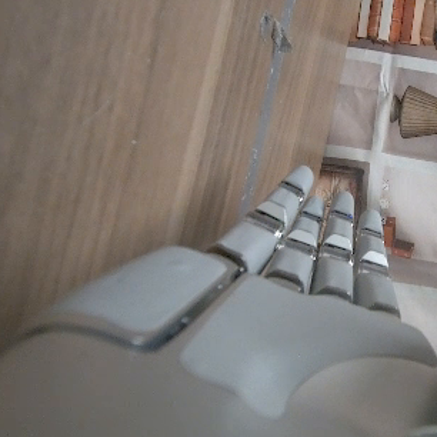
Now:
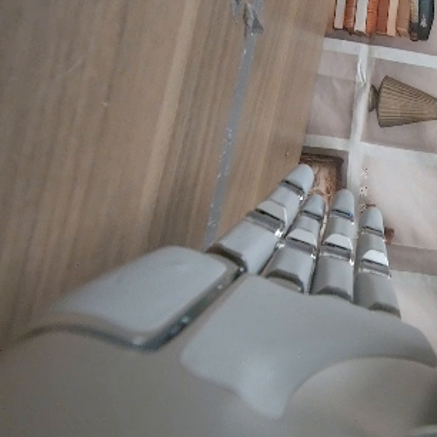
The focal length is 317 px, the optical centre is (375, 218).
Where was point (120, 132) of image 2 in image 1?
[148, 168]
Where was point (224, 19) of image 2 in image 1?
[253, 40]
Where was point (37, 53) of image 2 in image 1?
[65, 98]
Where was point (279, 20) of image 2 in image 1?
[305, 35]
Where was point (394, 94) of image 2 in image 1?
[417, 104]
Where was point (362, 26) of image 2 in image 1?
[385, 35]
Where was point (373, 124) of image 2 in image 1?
[395, 135]
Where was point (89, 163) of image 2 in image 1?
[115, 205]
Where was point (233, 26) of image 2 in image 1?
[261, 46]
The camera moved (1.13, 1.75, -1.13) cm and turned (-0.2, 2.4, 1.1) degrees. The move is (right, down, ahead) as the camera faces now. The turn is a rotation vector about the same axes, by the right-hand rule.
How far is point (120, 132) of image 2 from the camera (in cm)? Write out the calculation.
In image 1: (148, 168)
Lens distortion: small, but non-square pixels can throw off triangulation
Depth ~ 14.1 cm
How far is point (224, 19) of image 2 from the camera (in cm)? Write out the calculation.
In image 1: (253, 40)
Lens distortion: small, but non-square pixels can throw off triangulation
Depth ~ 20.6 cm
